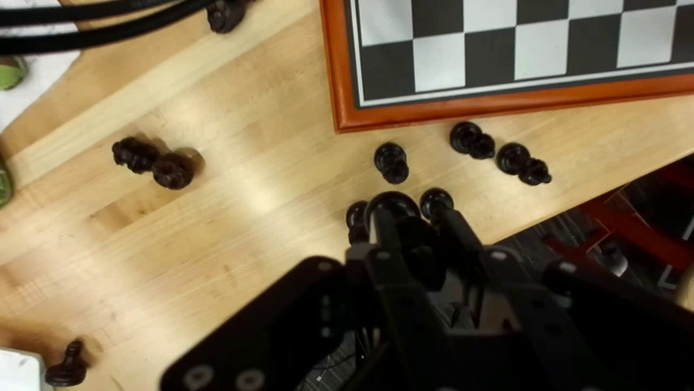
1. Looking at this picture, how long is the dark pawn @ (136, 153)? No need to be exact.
36mm
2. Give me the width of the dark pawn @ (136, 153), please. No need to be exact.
24mm
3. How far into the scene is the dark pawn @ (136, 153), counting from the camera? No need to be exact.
343mm
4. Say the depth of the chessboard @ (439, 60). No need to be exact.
316mm
